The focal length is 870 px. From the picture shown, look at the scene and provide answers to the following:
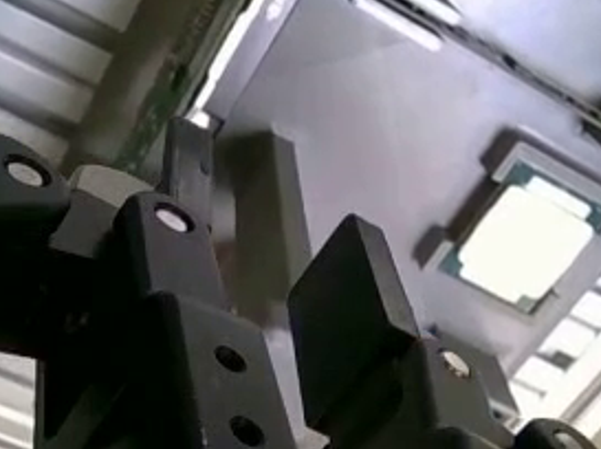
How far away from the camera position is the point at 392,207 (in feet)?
1.134

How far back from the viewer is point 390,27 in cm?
31.3

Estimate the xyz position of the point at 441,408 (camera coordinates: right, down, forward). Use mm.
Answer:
(17, 23, 109)

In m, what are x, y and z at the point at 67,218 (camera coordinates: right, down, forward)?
(-0.030, -0.001, 0.111)

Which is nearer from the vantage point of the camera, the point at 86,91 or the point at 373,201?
the point at 86,91

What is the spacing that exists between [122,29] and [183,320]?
0.242 metres

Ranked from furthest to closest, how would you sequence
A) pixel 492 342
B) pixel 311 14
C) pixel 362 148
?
1. pixel 492 342
2. pixel 362 148
3. pixel 311 14

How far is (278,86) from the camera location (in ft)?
1.046

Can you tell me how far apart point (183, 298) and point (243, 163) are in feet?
0.790

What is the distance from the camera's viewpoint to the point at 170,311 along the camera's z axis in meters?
0.089

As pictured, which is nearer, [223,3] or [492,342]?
[223,3]

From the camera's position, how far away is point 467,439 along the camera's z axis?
98 millimetres

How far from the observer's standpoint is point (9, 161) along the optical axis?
0.355ft

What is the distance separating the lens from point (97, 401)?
93 millimetres

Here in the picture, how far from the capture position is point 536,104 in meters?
0.331

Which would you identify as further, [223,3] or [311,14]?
[311,14]

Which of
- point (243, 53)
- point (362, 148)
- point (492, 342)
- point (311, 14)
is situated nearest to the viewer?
point (243, 53)

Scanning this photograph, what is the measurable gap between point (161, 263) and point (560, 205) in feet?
0.856

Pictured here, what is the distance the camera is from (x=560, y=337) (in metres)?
0.391

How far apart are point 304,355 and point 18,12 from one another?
21.2 cm

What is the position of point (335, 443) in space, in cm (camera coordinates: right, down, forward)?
(0.5, 3.1, 12.4)

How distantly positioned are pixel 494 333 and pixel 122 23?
201mm
